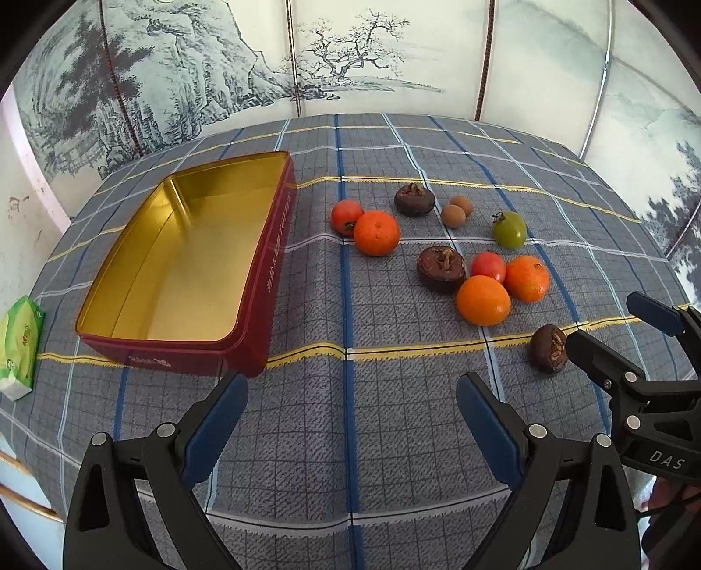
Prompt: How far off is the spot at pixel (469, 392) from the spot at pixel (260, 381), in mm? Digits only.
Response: 131

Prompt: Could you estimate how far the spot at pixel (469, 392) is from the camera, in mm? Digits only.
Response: 93

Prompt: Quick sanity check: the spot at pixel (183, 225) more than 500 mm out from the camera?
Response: no

